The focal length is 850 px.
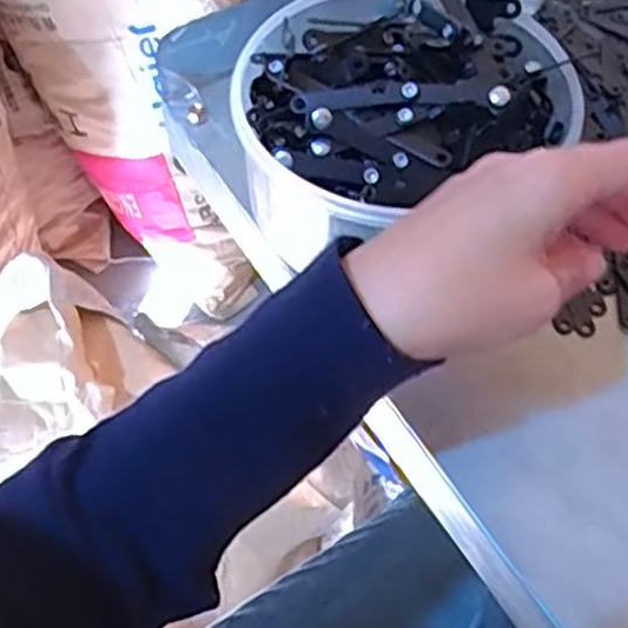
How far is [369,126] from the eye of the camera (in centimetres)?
35.1

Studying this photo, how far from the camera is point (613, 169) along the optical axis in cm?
28.2

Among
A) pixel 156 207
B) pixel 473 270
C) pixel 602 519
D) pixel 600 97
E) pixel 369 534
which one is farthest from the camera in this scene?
pixel 156 207

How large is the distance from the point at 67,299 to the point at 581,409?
0.80 metres

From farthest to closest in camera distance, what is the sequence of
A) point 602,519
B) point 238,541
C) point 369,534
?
point 238,541
point 369,534
point 602,519

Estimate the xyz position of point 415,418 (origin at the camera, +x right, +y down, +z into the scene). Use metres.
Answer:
(0.042, 0.043, 0.350)

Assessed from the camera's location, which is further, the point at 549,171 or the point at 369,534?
the point at 369,534

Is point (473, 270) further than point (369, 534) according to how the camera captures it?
No

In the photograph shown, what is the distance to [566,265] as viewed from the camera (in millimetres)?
296

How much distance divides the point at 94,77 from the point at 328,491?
66.4cm

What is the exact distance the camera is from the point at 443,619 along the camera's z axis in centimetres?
51.6

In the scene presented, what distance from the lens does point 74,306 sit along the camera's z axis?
1044 millimetres

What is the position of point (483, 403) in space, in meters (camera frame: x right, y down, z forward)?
(0.072, 0.038, 0.361)

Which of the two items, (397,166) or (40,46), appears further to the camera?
(40,46)

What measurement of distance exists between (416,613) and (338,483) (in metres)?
0.55

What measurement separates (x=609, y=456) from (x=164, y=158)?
1006 millimetres

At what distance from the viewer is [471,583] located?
52.7 cm

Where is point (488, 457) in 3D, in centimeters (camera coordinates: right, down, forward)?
(7.0, 5.8, 34.2)

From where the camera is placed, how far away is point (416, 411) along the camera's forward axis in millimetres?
351

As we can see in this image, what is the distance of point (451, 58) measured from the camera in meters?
0.38

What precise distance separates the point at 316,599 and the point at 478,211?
1.086ft

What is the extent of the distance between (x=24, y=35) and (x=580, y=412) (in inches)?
41.50

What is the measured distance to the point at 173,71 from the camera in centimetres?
45.6
